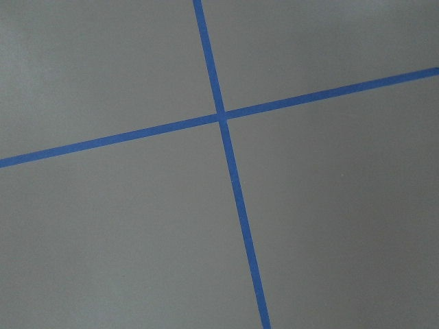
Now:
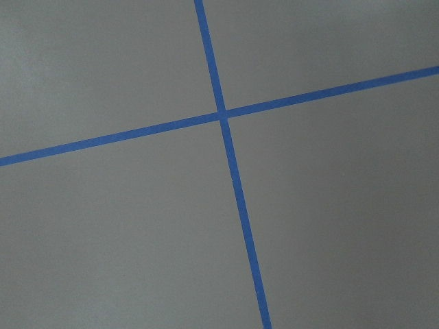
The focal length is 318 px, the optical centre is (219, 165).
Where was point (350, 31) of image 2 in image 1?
[349, 33]
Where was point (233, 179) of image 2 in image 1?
[232, 181]
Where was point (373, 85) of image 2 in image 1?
[372, 86]
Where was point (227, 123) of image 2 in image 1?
[226, 125]
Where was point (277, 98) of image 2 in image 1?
[276, 99]
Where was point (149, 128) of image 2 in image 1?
[148, 129]
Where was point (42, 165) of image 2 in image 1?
[42, 166]
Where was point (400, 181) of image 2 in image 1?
[399, 182]
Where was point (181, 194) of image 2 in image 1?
[180, 195]
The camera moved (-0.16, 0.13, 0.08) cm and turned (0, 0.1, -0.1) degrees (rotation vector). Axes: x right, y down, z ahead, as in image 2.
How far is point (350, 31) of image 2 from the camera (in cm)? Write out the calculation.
In image 1: (349, 33)
Lens distortion: small
Without the rotation = (349, 33) rotated by (0, -0.1, 0.1) degrees = (349, 33)
Disparity in y = 33 − 31 = 2 px, too small to triangulate
Depth by eye ≈ 38.1 cm
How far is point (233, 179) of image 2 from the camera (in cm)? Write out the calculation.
In image 1: (232, 181)
Lens distortion: small
Without the rotation = (232, 181) rotated by (0, -0.1, 0.1) degrees = (231, 181)
Disparity in x = 231 − 233 = -2 px, too small to triangulate
Depth by eye ≈ 37.9 cm
